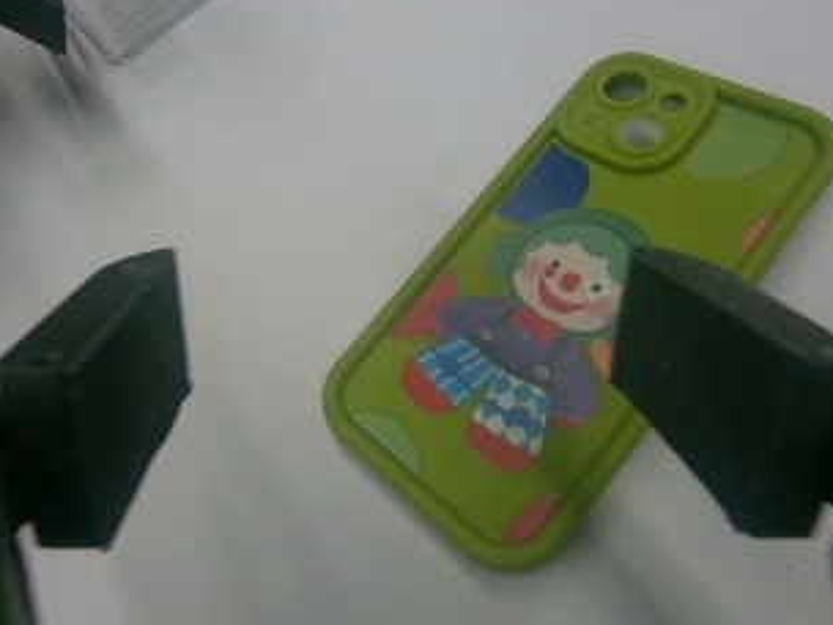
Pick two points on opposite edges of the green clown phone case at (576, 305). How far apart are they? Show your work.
Actual size ≈ 15.0 cm
Opposite edges: (410, 501), (757, 94)
Size in pixels = √((757 - 410)² + (501 - 94)²) = 535 px
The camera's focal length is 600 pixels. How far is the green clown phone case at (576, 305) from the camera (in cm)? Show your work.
Depth = focal length · actual size / size in pixels = 600 · 15.0 / 535 = 16.8 cm
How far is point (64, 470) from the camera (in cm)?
7.0
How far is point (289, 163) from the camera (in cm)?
23.0
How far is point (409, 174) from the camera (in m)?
0.210
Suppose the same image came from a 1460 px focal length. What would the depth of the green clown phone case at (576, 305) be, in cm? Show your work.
Depth = focal length · actual size / size in pixels = 1460 · 15.0 / 535 = 40.9 cm
